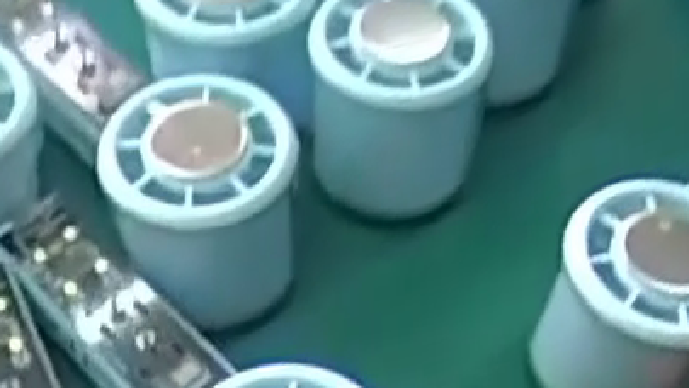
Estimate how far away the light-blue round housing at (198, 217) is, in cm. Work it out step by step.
Endpoints: (204, 73), (204, 330)
Physical size ≈ 7.8 cm
Apparent size = 330 - 73 = 257 px
Focal length ≈ 1370 px
Depth = focal length × physical size / apparent size = 1370 × 7.8 / 257 = 41.6 cm
